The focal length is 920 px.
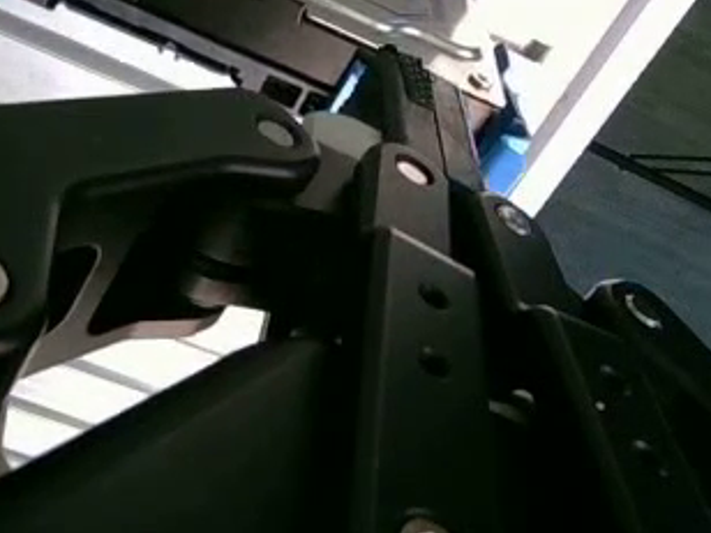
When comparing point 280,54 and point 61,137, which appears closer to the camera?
point 61,137

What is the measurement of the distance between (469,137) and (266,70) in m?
0.05

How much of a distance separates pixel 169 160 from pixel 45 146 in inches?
0.53

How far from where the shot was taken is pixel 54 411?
46.6 cm

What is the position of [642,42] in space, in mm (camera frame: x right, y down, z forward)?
(110, -85, 342)

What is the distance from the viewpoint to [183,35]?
175 mm

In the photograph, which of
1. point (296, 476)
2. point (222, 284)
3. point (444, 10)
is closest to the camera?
point (296, 476)

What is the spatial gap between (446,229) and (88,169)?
0.04 m

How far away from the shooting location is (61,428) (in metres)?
0.47

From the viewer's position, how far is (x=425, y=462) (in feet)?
0.24

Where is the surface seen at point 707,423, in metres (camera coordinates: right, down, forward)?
(0.039, 0.017, 0.104)

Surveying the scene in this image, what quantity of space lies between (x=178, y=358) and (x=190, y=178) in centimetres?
35.3

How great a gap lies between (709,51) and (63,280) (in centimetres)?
125.4

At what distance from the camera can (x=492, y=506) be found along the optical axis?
0.07 m

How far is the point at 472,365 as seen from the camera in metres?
0.09

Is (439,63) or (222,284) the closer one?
(222,284)

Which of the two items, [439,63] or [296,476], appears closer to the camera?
[296,476]

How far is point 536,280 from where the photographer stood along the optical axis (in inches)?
4.44

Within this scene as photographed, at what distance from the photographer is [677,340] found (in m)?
0.12

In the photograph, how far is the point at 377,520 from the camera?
0.07 meters

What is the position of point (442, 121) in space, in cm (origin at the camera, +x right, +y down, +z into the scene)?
(1.4, -2.4, 14.6)

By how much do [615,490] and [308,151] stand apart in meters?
0.06

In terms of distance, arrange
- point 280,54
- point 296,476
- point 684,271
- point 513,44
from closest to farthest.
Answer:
point 296,476
point 280,54
point 513,44
point 684,271
